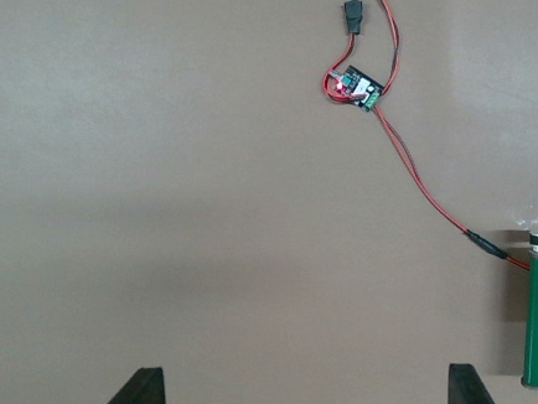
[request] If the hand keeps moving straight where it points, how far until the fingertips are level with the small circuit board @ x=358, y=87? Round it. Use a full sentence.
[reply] Only counting the approach direction, the small circuit board @ x=358, y=87 is forward of the fingertip plane by 42 cm.
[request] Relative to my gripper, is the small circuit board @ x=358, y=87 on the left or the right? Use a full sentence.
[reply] For alignment with the small circuit board @ x=358, y=87, the direction of travel is right.
